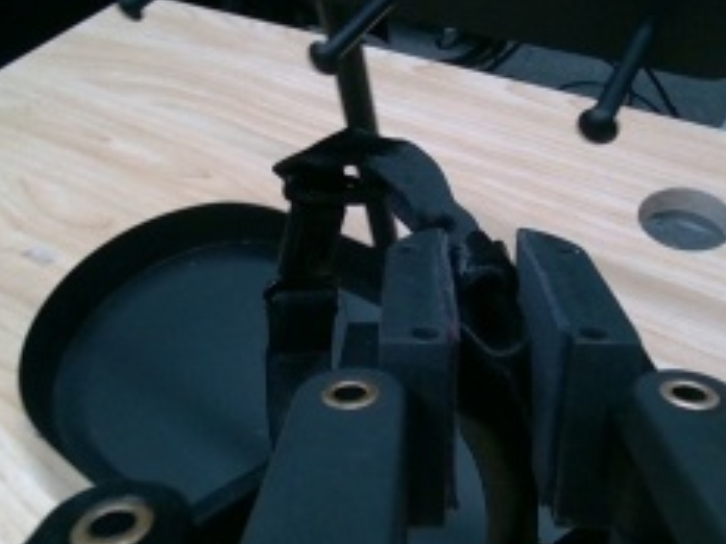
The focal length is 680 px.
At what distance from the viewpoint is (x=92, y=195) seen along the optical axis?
450 mm

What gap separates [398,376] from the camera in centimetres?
7.7

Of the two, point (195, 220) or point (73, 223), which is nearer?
point (195, 220)

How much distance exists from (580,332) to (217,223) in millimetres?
323

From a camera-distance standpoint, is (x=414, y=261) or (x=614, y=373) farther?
(x=414, y=261)

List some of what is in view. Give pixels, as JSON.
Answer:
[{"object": "strap", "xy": [367, 179]}]

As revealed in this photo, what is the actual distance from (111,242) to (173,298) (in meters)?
0.04

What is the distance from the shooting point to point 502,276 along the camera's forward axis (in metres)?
0.10

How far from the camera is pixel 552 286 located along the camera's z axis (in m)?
0.09

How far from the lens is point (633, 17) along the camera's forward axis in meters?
0.15

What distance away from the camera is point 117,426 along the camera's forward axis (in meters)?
0.32

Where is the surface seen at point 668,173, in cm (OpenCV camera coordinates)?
(17.5, -5.6, 37.4)

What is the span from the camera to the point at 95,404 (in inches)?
13.07

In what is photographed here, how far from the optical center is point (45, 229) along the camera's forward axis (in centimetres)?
43.2

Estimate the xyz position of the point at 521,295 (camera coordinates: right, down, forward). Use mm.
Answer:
(23, 3, 98)

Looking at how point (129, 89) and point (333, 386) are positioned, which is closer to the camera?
point (333, 386)

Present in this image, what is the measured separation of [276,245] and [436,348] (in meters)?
0.31

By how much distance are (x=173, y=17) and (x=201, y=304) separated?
0.35 meters
